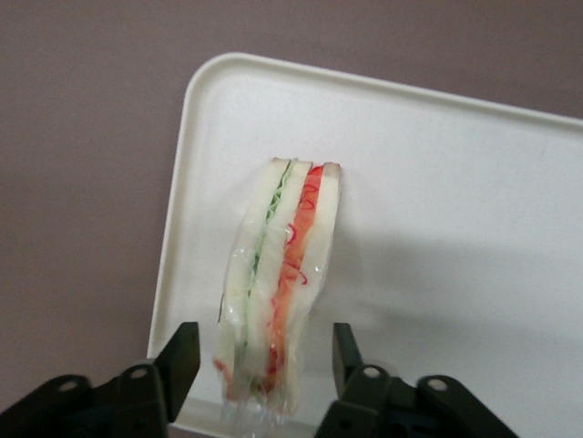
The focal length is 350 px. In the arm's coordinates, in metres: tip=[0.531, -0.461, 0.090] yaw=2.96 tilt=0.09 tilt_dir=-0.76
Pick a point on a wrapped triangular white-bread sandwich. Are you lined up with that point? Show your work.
Wrapped triangular white-bread sandwich: at (272, 284)
Going straight down, the gripper lands at: (268, 336)
Error right in the picture ≈ 0.002 m
Error up in the picture ≈ 0.023 m
Picture right, in the arm's axes = (cos(yaw), sin(yaw)) = (cos(2.96), sin(2.96)) = (-0.984, 0.181)
Picture up, in the arm's axes = (-sin(yaw), cos(yaw)) = (-0.181, -0.984)
Move = error right × picture right + error up × picture up = 0.002 × (-0.984, 0.181) + 0.023 × (-0.181, -0.984) = (-0.006, -0.022) m
Goal = tip + move = (0.531, -0.461) + (-0.006, -0.022) = (0.525, -0.483) m
Distance to move = √((-0.006)² + (-0.022)²) = 0.023 m
Lined up (within 0.02 m)? 0.023 ≥ 0.02, so no
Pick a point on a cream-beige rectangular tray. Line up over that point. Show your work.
Cream-beige rectangular tray: at (455, 228)
Going straight down, the gripper lands at: (268, 336)
Error right in the picture ≈ 0.115 m
Error up in the picture ≈ 0.039 m
Picture right, in the arm's axes = (cos(yaw), sin(yaw)) = (cos(2.96), sin(2.96)) = (-0.984, 0.181)
Picture up, in the arm's axes = (-sin(yaw), cos(yaw)) = (-0.181, -0.984)
Move = error right × picture right + error up × picture up = 0.115 × (-0.984, 0.181) + 0.039 × (-0.181, -0.984) = (-0.120, -0.018) m
Goal = tip + move = (0.531, -0.461) + (-0.120, -0.018) = (0.411, -0.479) m
Distance to move = √((-0.120)² + (-0.018)²) = 0.121 m
Already lined up (within 0.02 m)? 0.121 ≥ 0.02, so no
